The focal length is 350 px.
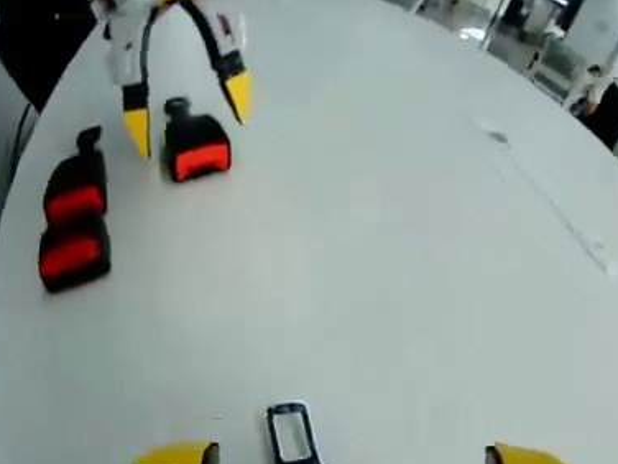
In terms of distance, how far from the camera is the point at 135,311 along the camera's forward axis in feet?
0.625

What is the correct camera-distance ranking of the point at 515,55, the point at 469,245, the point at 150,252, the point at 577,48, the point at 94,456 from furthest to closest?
the point at 515,55 → the point at 577,48 → the point at 469,245 → the point at 150,252 → the point at 94,456

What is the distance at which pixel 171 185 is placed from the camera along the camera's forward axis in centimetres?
26.9

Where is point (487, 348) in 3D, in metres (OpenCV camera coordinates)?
(0.122, 0.076, 0.206)

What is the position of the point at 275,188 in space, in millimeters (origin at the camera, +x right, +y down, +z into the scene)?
(-27, -36, 281)

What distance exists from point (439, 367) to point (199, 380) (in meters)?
0.143

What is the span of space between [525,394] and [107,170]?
38.0 centimetres

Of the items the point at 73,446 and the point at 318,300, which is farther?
the point at 318,300

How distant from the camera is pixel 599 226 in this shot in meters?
0.361

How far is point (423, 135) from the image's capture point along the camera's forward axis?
39.0cm

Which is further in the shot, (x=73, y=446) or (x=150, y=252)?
(x=150, y=252)

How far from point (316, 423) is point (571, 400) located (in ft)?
0.642

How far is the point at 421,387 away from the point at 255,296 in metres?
0.115

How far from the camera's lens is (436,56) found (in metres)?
0.709

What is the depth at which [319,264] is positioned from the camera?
0.234 metres

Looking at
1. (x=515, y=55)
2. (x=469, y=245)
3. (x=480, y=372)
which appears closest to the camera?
(x=480, y=372)

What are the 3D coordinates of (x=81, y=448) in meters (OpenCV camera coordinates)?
(-0.126, 0.106, 0.129)

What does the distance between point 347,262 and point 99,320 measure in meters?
0.169

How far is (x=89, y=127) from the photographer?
32.4 centimetres

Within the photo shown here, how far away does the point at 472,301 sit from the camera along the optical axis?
0.762ft

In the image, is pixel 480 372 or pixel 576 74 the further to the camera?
pixel 576 74

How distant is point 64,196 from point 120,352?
12.2cm

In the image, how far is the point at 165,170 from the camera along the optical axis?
0.923 feet
